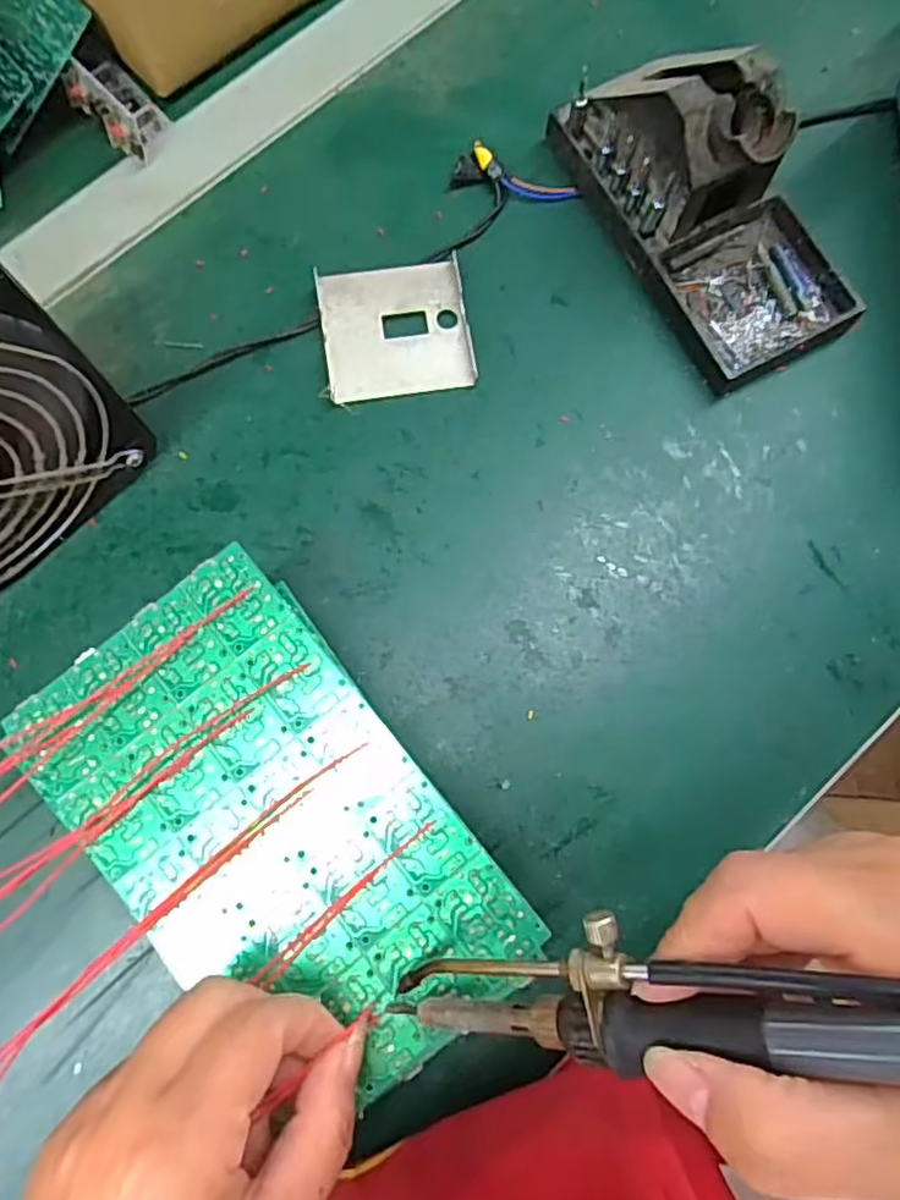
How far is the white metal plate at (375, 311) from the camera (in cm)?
35.5
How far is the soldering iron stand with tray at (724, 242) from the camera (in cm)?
33.3
